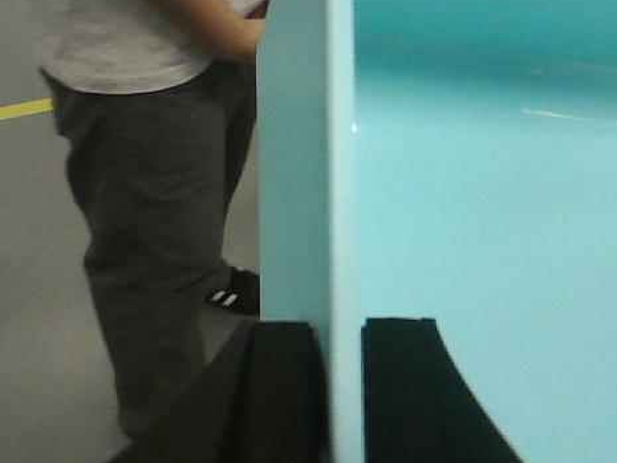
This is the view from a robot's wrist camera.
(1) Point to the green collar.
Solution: not in this picture
(2) What's the distance from my viewpoint to the bin at x=552, y=215 (cm)?
Solution: roughly 23.2 centimetres
(3) Depth to pixel x=504, y=161, please. [cm]
Solution: roughly 23.7 centimetres
(4) Looking at this photo, what's the depth of pixel x=567, y=57 (cm)?
Solution: roughly 25.2 centimetres
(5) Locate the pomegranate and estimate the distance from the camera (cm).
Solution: not in view
